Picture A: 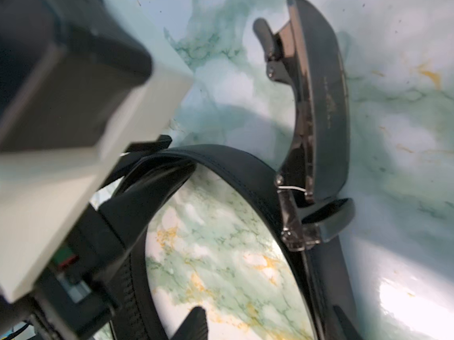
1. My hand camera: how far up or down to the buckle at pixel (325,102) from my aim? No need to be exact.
0.07 meters up
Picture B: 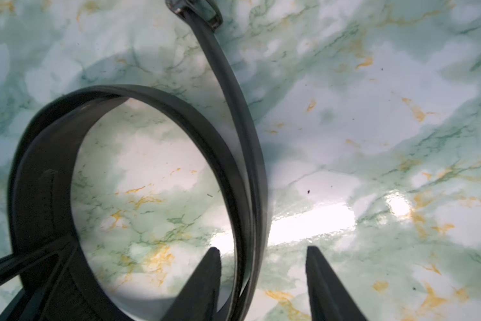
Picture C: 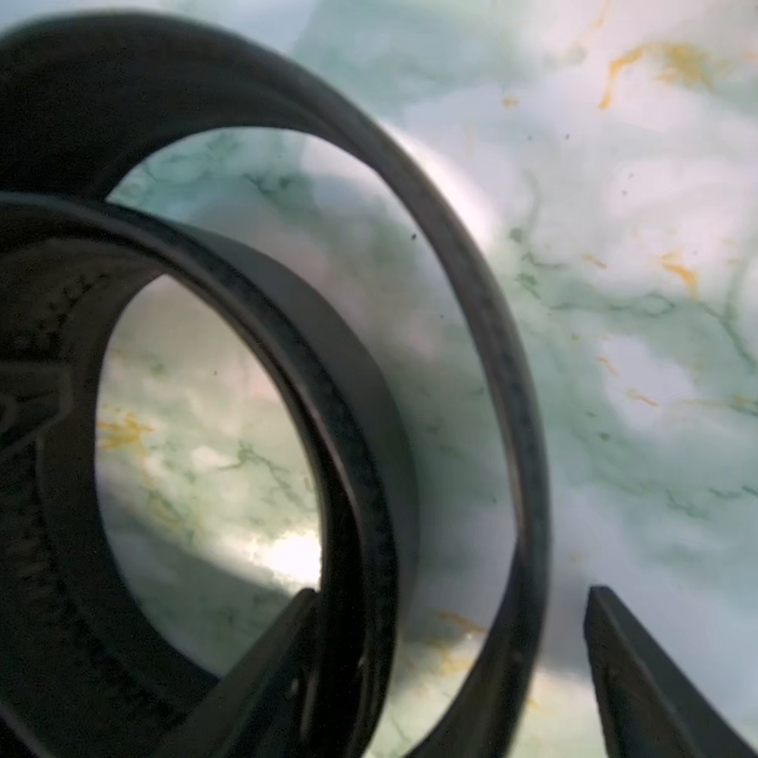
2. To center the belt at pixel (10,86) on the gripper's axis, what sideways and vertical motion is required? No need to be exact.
0.10 meters left and 0.10 meters up
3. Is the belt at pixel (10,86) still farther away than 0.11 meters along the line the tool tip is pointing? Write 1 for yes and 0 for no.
0
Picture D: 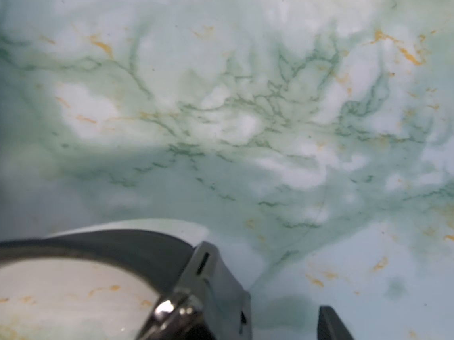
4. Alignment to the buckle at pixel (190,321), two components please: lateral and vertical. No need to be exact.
0.02 meters left and 0.03 meters up
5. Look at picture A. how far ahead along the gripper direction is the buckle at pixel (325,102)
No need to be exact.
0.03 meters
